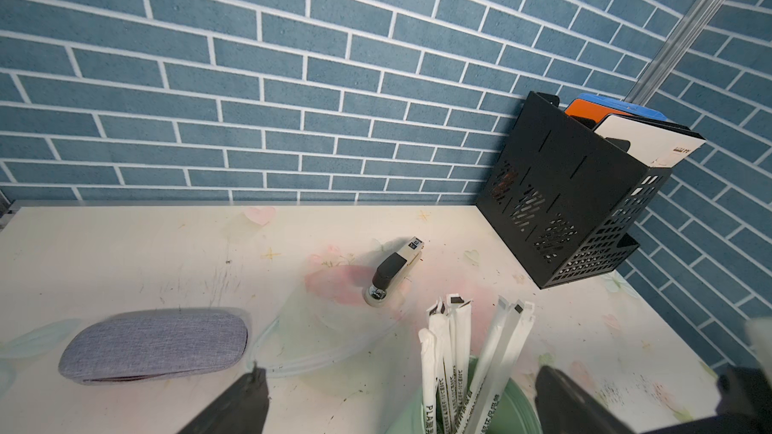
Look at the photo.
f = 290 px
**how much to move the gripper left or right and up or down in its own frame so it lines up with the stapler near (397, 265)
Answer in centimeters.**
0.4 to the left, 17.8 down

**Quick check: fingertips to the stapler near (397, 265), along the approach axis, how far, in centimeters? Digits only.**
29.4

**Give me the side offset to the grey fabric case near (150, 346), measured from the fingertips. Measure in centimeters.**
26.6 to the left

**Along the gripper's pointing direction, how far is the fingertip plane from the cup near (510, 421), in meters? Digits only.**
0.078

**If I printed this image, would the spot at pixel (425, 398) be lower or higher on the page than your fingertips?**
lower

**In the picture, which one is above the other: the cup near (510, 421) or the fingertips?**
the fingertips

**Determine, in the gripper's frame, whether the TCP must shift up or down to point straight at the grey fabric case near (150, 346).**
down

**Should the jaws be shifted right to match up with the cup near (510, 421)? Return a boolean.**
true

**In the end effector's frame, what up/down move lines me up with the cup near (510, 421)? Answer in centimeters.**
16.6 down

